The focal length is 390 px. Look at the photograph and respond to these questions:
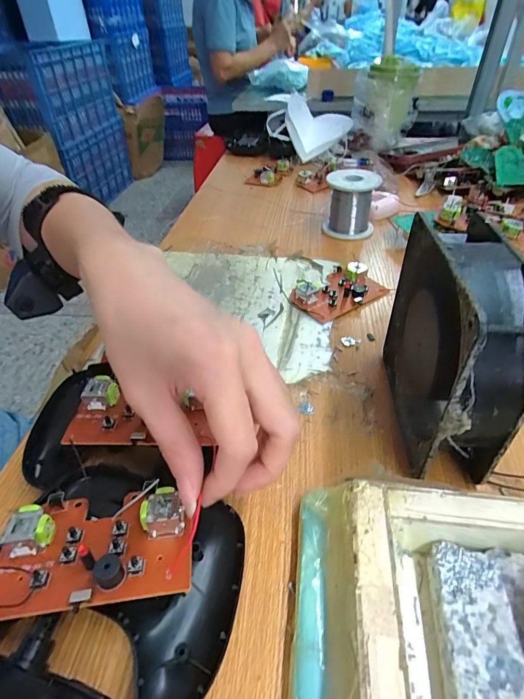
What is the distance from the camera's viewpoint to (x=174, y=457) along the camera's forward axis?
0.181m

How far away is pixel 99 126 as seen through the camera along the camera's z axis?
2.380 metres

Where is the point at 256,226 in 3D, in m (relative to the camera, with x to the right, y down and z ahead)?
(-0.007, -0.161, 0.515)

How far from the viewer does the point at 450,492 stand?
7.42 inches

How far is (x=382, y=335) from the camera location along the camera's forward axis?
342 millimetres

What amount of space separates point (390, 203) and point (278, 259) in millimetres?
184

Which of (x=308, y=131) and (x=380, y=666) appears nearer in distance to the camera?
(x=380, y=666)

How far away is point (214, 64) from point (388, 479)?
5.736 ft

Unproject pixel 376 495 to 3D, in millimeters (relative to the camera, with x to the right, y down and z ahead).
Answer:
(55, 70, 188)

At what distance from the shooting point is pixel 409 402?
0.871 ft

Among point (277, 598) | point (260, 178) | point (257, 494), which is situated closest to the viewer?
point (277, 598)

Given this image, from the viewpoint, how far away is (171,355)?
16.5cm

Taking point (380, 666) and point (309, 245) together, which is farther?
point (309, 245)

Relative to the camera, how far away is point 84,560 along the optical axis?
0.597 ft

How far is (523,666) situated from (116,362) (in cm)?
20.5

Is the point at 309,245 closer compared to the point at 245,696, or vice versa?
the point at 245,696

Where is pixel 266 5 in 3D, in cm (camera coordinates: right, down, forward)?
(2.6, -183.6, 210.1)

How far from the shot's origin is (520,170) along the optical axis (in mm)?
534

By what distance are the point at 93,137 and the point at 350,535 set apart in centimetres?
280.0

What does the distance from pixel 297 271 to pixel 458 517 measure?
0.957 feet

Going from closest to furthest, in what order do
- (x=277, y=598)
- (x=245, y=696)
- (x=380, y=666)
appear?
(x=380, y=666) → (x=245, y=696) → (x=277, y=598)

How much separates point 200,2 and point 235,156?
3.825 feet

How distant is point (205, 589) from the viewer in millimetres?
193
